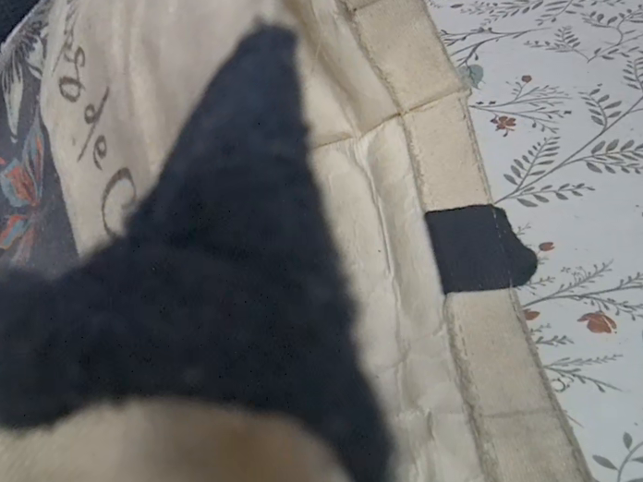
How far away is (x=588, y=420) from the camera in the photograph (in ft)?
0.844

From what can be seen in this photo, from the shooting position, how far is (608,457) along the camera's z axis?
247 millimetres

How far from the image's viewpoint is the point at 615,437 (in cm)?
25.2

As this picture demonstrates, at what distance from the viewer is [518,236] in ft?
1.094

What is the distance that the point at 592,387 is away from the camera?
0.881 ft
